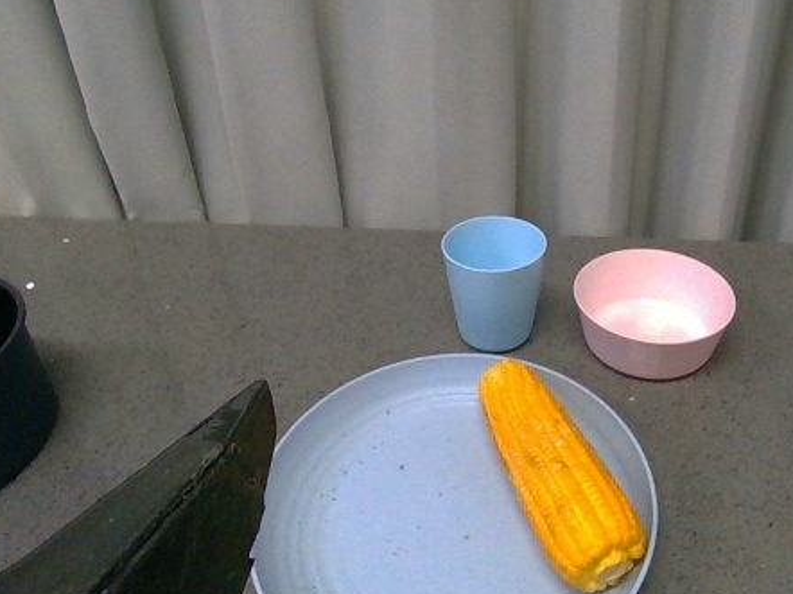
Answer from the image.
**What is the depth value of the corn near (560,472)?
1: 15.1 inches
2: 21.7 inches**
1: 15.1 inches

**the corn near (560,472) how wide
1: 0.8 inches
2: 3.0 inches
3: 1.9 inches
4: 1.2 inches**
3: 1.9 inches

